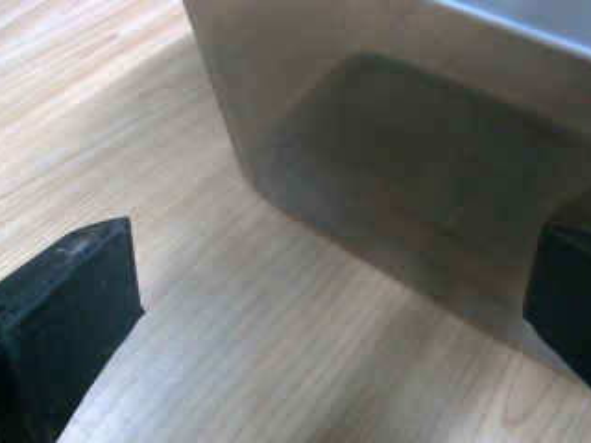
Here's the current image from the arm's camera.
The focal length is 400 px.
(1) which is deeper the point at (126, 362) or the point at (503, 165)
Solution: The point at (126, 362)
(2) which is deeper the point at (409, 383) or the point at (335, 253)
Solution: The point at (335, 253)
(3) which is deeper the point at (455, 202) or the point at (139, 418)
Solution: The point at (139, 418)
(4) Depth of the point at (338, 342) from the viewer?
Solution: 15.1 centimetres
